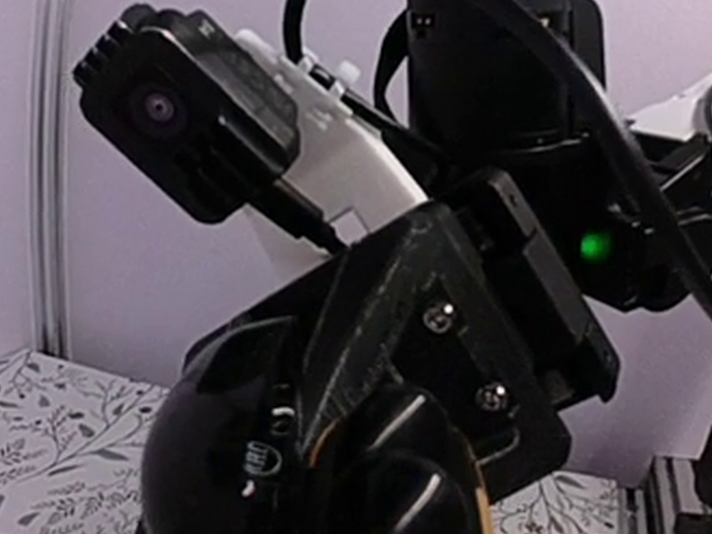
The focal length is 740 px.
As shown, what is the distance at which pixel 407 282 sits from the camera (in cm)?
14.8

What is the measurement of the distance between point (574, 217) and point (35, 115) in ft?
2.424

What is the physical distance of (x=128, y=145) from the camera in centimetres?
17.3

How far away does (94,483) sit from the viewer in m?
0.610

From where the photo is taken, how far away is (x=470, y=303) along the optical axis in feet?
0.507

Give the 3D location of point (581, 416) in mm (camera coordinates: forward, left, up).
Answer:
(743, -235, -159)

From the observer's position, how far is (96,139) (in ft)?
2.700

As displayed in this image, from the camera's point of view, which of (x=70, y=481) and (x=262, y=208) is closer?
(x=262, y=208)

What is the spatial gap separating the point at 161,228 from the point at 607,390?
71.4 centimetres

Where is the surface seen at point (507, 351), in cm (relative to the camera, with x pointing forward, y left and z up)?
(15.7, -3.3, -1.8)

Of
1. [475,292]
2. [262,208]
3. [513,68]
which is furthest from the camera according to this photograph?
[513,68]

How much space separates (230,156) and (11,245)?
0.759 metres

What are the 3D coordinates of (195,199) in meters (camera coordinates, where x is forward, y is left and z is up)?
(0.179, 0.039, 0.016)

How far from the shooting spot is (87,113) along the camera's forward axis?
16.8 centimetres

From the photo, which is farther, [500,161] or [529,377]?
[500,161]

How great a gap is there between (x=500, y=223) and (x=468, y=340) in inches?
1.21

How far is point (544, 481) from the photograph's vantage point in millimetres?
674

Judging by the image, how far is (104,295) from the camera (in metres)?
0.873

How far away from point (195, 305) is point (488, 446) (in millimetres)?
712

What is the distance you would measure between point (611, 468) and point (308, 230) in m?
0.662

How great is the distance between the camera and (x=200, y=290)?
827mm

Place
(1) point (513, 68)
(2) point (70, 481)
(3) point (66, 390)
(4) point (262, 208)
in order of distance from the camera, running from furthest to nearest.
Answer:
(3) point (66, 390) > (2) point (70, 481) > (1) point (513, 68) > (4) point (262, 208)

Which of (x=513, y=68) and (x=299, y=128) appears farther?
(x=513, y=68)
